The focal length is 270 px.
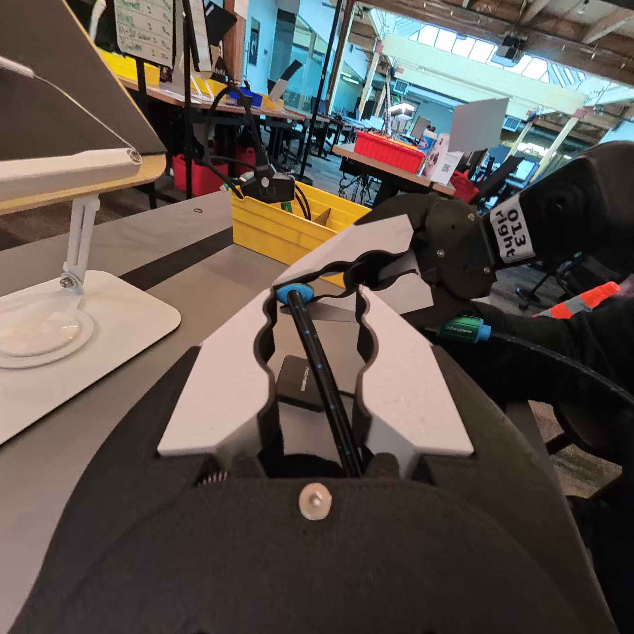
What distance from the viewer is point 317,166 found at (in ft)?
16.142

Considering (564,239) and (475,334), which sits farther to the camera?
(475,334)

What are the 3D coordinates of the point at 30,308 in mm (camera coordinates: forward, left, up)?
(288, 310, 9)

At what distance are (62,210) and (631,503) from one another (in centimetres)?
256.2

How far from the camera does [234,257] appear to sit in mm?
493

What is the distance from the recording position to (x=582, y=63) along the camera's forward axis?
15.541 feet

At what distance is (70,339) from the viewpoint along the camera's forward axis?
272 millimetres

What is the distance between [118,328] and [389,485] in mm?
351

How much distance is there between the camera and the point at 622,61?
4501 mm

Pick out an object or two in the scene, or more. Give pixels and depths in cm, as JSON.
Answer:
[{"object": "white stand", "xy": [79, 336], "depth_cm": 27.8}, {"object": "yellow bin", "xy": [274, 236], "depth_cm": 49.1}, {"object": "black switch", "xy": [298, 384], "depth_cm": 30.3}]

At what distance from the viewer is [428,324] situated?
0.586 ft

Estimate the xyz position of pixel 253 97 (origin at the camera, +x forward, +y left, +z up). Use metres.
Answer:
(2.668, 0.641, 2.198)

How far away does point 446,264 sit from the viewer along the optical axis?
0.599ft

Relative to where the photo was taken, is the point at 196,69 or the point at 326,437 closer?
the point at 326,437

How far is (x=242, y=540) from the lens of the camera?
4.4 cm

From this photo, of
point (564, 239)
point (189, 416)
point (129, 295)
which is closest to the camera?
point (189, 416)

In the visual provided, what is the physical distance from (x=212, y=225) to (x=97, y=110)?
0.326 meters

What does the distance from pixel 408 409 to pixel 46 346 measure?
1.126 feet
